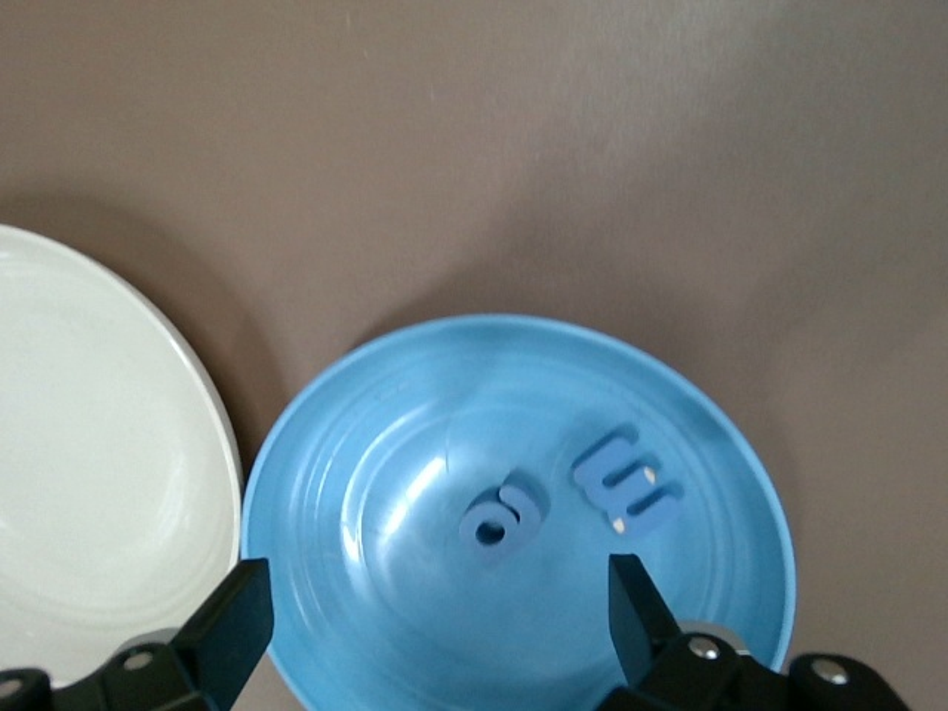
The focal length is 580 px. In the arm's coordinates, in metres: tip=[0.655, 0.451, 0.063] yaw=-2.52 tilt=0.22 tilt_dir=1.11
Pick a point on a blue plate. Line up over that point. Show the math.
Blue plate: at (446, 492)
Spot straight below the gripper: (477, 478)
Error right in the picture ≈ -0.012 m
Error up in the picture ≈ -0.006 m
Picture right, in the arm's axes = (cos(yaw), sin(yaw)) = (cos(-2.52), sin(-2.52)) = (-0.813, -0.582)
Picture up, in the arm's axes = (-sin(yaw), cos(yaw)) = (0.582, -0.813)
Move = error right · picture right + error up · picture up = -0.012 · (-0.813, -0.582) + (-0.006) · (0.582, -0.813) = (0.006, 0.012) m
Target = tip + move = (0.655, 0.451) + (0.006, 0.012) = (0.661, 0.463) m
Distance to move = √(0.006² + 0.012²) = 0.013 m
Lined up to begin with (within 0.02 m)? 0.013 < 0.02, so yes
